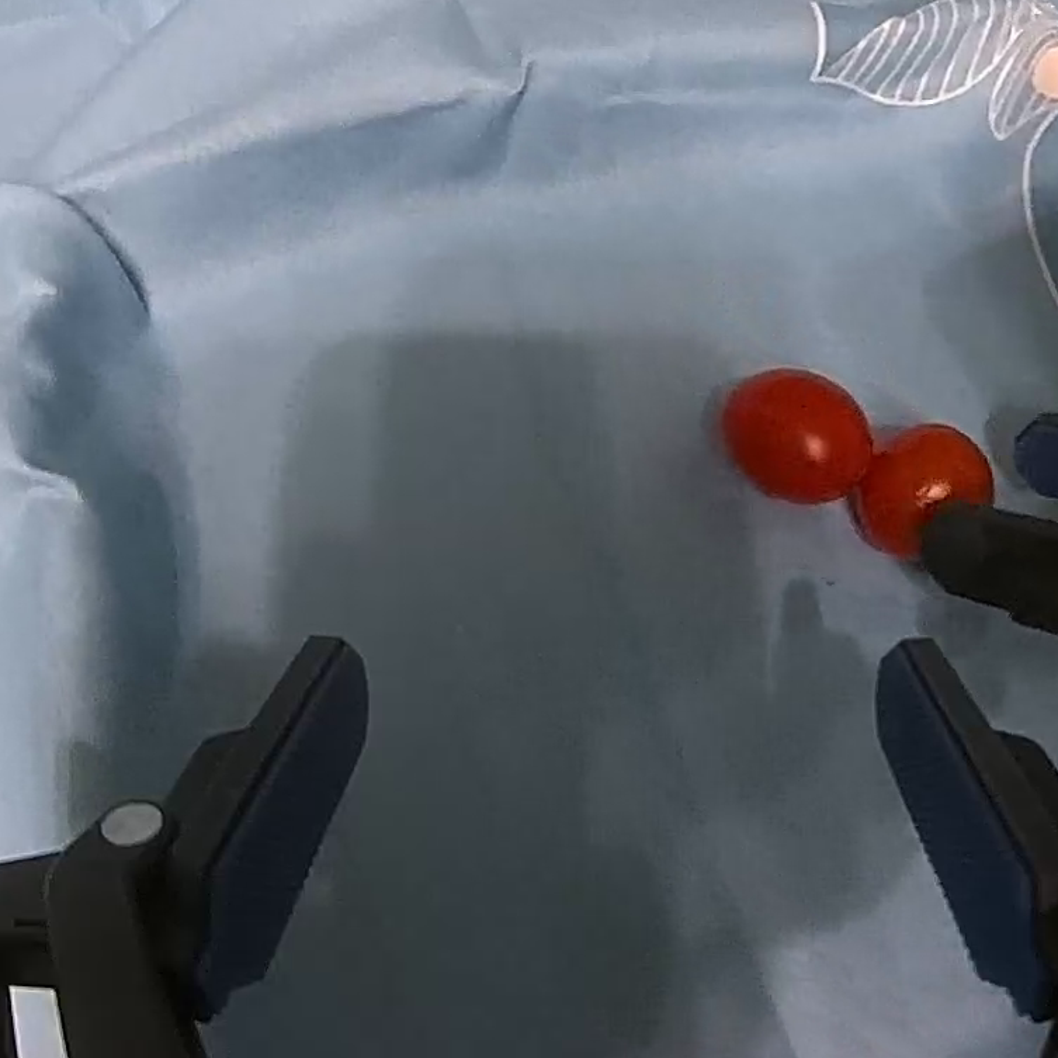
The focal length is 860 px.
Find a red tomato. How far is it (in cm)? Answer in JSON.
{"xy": [797, 433], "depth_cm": 16.2}
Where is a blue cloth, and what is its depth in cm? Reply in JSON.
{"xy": [321, 85], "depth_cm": 17.6}
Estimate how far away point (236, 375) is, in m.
0.168
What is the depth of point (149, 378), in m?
0.161
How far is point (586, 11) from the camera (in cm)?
21.5
